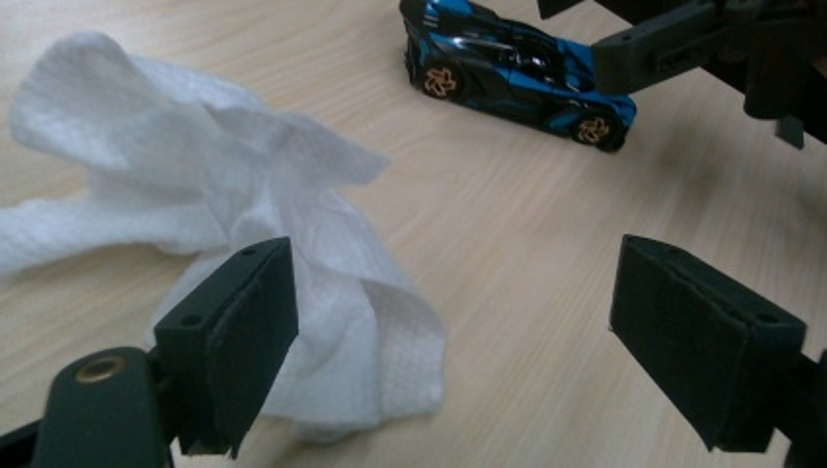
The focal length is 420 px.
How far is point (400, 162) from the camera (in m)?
0.198
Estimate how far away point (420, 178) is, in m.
0.195
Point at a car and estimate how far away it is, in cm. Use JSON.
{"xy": [486, 63], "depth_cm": 21.7}
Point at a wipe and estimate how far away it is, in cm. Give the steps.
Position in the image: (217, 172)
Endpoints: (11, 117), (442, 353)
Apparent size = √((442 - 11)² + (353 - 117)²) = 491 px
Physical size ≈ 14.1 cm
Depth = focal length · physical size / apparent size = 420 · 14.1 / 491 = 12.1 cm
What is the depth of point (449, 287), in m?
0.167
